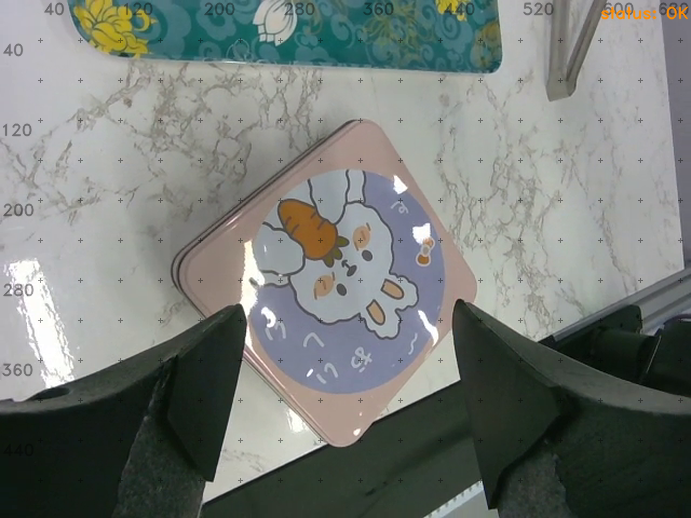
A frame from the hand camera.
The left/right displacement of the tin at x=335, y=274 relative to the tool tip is 1.0cm to the left.
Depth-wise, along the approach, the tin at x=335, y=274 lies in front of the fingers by 10.2cm.
